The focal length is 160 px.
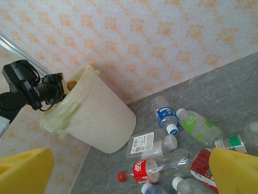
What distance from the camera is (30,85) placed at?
0.44 meters

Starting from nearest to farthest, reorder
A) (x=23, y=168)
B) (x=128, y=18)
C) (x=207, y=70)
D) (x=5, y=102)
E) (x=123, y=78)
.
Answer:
1. (x=23, y=168)
2. (x=5, y=102)
3. (x=128, y=18)
4. (x=207, y=70)
5. (x=123, y=78)

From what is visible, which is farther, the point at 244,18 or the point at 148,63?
the point at 148,63

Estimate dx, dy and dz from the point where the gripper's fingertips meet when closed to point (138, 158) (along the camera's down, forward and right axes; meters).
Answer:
(0.155, 0.385, 0.022)

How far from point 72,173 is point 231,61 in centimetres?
86.7

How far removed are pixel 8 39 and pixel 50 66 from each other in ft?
0.71

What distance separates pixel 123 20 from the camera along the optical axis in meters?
0.53

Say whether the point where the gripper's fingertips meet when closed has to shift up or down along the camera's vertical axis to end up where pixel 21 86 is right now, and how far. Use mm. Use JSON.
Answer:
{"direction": "up", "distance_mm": 61}

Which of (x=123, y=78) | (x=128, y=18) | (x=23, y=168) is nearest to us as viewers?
(x=23, y=168)

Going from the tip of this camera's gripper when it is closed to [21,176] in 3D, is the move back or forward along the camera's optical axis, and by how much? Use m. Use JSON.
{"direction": "back", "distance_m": 0.025}

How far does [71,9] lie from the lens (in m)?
0.56

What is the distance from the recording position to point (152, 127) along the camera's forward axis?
59.0 cm

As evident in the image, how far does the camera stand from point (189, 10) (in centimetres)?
45.8

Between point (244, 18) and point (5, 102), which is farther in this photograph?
point (244, 18)

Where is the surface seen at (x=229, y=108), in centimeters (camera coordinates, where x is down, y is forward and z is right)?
(3.6, 42.3, 26.7)

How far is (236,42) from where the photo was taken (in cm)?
48.3

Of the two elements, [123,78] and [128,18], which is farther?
[123,78]

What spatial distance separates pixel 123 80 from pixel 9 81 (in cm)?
43.5

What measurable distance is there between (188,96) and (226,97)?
0.13 metres

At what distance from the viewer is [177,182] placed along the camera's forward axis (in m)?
0.36

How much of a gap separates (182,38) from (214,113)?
10.32 inches

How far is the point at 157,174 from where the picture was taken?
40.1 centimetres

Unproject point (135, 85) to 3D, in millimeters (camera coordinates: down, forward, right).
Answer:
(-48, 744, 26)

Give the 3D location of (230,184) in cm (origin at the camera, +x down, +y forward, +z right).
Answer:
(4.3, 7.5, 4.8)

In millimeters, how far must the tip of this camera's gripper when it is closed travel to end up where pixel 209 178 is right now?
272

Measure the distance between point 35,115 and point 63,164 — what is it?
0.927 ft

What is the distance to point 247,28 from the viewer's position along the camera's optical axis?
17.70 inches
